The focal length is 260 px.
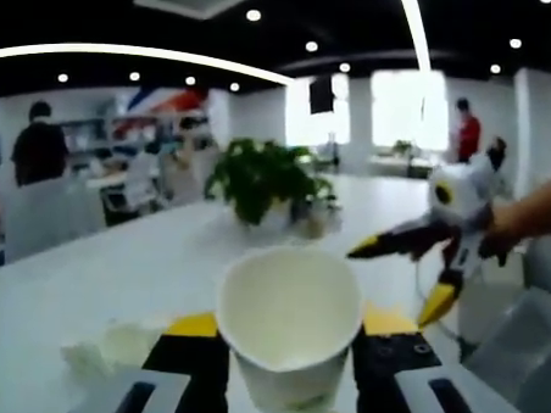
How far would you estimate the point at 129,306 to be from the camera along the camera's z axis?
0.45 meters

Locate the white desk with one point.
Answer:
[50,305]

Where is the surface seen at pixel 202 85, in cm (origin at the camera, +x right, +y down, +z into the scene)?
(-188.6, -309.2, 600.5)

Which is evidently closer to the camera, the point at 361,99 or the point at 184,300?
the point at 184,300

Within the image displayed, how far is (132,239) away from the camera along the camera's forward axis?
82.6cm

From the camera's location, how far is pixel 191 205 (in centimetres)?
125.9

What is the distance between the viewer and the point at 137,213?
2569mm

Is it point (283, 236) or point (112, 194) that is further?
point (112, 194)

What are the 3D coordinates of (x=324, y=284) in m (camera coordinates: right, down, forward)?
(0.022, 0.034, 0.110)

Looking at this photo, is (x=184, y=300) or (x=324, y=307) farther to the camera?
(x=184, y=300)

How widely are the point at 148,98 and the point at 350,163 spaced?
4.81 m

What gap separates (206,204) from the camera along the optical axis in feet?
4.22

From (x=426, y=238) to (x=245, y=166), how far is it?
0.51 metres

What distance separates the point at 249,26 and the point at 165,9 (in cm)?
189.2

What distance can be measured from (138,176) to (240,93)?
16.804 feet

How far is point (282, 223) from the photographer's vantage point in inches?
32.37

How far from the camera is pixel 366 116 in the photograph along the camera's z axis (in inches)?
207.42

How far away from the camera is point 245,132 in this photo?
6951 mm
